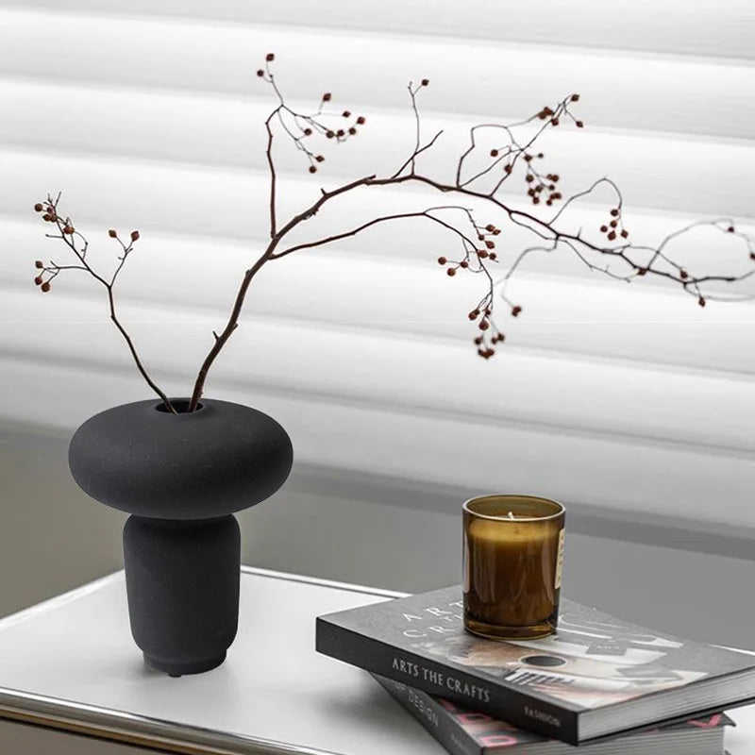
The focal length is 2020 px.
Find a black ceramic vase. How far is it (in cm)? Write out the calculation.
Pixel: (181, 514)
Edges: (177, 399), (185, 673)
Apparent span = √((185 - 177)² + (673 - 399)²) = 274 px
True span ≈ 19.5 cm
Depth = focal length · true span / apparent span = 2020 · 19.5 / 274 = 143.8 cm
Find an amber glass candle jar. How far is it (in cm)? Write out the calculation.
Pixel: (511, 566)
Edges: (510, 638), (513, 496)
Apparent span = √((513 - 510)² + (638 - 496)²) = 142 px
True span ≈ 9.9 cm
Depth = focal length · true span / apparent span = 2020 · 9.9 / 142 = 140.8 cm
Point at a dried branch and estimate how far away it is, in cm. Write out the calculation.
Pixel: (81, 256)
Edges: (45, 201), (174, 412)
Apparent span = √((174 - 45)² + (412 - 201)²) = 247 px
True span ≈ 20.3 cm
Depth = focal length · true span / apparent span = 2020 · 20.3 / 247 = 166.0 cm
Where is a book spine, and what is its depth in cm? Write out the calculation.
Pixel: (447, 681)
Edges: (315, 632), (578, 730)
Apparent span = √((578 - 315)² + (730 - 632)²) = 281 px
True span ≈ 18.8 cm
Depth = focal length · true span / apparent span = 2020 · 18.8 / 281 = 135.1 cm
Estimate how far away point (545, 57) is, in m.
1.612
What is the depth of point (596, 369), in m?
1.651
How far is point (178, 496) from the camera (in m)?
1.400
